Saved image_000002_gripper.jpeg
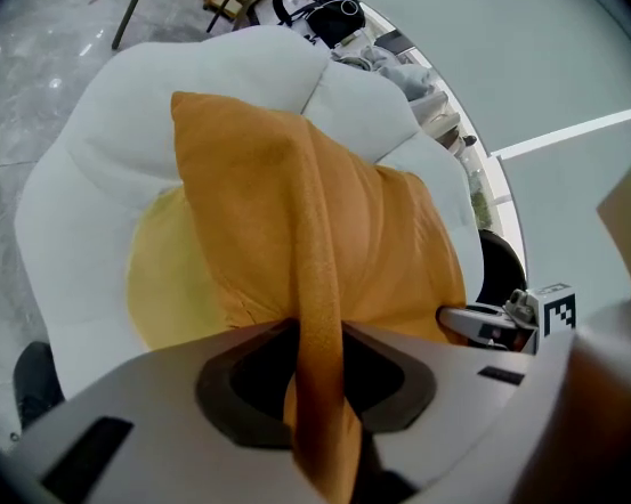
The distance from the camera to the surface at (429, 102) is 332mm.
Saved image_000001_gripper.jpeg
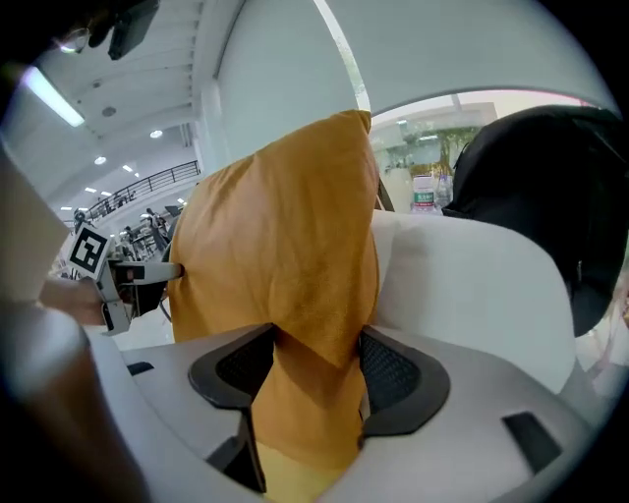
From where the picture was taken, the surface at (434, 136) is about 351mm away.
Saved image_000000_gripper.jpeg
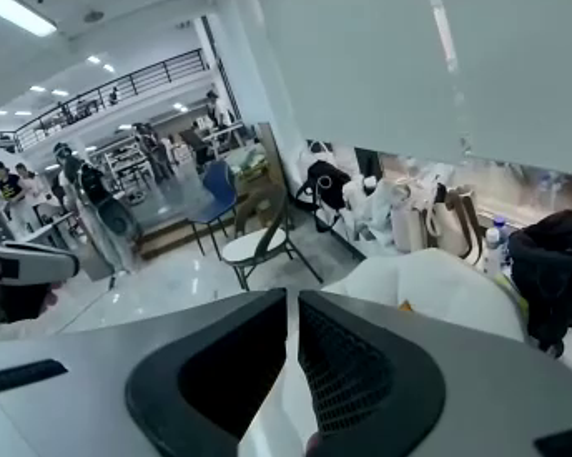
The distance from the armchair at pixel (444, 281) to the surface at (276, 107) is 1998mm.
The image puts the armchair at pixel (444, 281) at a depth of 712mm.
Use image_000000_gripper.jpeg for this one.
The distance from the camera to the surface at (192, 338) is 77mm.
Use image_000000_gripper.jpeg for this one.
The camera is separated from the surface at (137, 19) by 2092mm.
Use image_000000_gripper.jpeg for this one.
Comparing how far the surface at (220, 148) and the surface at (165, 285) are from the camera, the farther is the surface at (220, 148).
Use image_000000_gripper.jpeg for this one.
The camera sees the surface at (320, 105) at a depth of 1607mm.
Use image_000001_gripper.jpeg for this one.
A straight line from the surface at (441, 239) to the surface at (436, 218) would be 30mm long.
